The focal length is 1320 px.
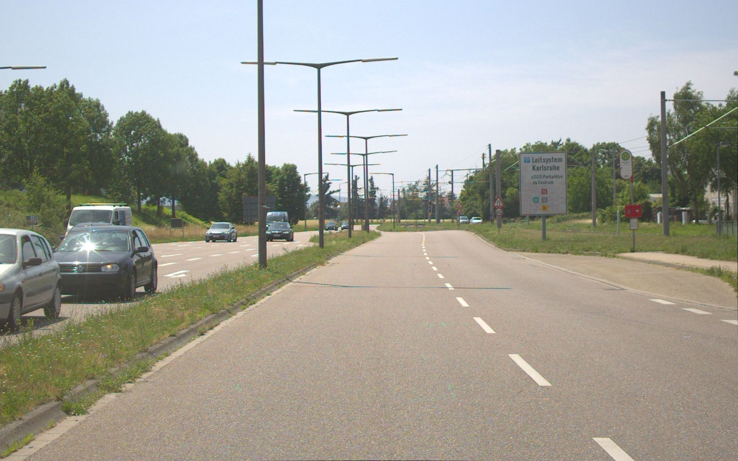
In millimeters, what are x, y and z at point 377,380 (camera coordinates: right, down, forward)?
(104, 1474, 12670)

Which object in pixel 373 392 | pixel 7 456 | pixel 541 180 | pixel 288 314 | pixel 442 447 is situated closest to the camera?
pixel 7 456

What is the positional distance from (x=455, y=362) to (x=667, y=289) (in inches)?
683

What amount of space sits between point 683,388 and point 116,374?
524 cm

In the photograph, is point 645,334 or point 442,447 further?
point 645,334

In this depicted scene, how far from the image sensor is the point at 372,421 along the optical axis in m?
10.1

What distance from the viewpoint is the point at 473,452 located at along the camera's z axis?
28.9ft

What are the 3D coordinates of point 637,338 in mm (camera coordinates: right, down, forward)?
(3651, 1509, 17776)

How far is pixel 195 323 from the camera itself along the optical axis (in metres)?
17.8

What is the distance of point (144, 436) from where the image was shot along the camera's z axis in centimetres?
935

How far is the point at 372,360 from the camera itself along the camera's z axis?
47.8 ft

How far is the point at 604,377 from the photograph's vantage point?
13.1 metres

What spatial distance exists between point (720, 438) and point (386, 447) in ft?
8.05

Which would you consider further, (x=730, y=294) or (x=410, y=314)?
(x=730, y=294)

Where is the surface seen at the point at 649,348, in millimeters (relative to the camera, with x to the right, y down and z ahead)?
(3497, 1507, 16286)

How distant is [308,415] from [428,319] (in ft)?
34.7

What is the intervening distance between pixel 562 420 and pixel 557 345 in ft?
21.4

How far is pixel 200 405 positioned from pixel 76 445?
6.56ft

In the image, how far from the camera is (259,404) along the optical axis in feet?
36.2

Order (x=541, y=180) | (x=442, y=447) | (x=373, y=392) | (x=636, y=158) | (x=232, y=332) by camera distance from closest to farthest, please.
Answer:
(x=442, y=447) < (x=373, y=392) < (x=232, y=332) < (x=636, y=158) < (x=541, y=180)

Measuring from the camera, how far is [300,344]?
1643cm

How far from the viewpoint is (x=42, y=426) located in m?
9.40

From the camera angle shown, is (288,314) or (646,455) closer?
(646,455)
